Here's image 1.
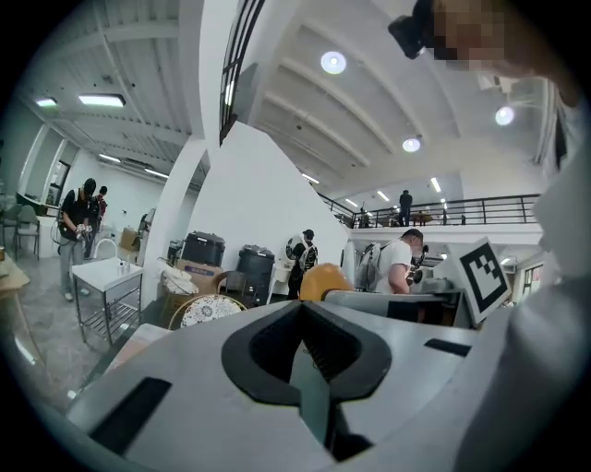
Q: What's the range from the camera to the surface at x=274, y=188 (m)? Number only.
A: 2.93
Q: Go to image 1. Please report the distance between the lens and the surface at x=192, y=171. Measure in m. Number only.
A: 1.55
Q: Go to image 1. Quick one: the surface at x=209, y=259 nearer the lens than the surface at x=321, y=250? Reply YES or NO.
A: YES
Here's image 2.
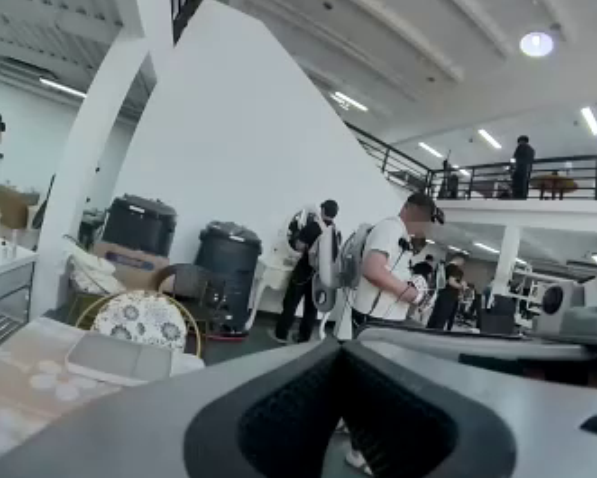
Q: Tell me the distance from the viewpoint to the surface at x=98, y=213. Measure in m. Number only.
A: 3.22
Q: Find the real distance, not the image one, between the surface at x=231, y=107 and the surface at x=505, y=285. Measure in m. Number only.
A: 4.91
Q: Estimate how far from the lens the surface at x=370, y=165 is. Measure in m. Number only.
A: 3.66
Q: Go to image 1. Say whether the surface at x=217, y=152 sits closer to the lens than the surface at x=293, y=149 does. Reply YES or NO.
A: YES
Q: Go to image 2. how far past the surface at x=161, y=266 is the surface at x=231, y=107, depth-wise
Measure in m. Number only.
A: 0.85
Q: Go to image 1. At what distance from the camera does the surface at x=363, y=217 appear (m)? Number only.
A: 6.39
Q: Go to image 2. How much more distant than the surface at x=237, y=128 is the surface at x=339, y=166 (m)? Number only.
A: 0.53
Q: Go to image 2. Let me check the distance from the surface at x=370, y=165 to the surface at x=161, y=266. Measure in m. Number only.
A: 2.92
